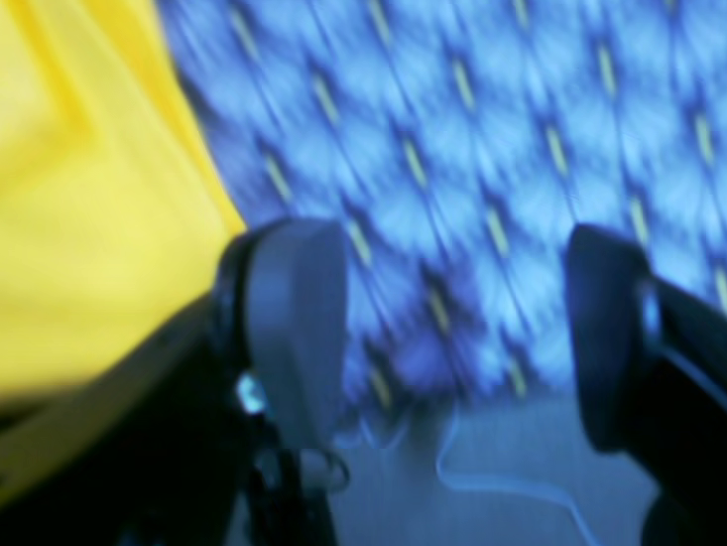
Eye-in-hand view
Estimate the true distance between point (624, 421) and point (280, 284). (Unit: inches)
2.3in
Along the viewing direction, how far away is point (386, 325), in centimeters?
15.6cm
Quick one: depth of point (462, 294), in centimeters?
15.1cm
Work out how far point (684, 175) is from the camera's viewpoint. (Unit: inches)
5.4in
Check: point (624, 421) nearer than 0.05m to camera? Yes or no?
no
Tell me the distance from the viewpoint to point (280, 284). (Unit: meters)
0.088m
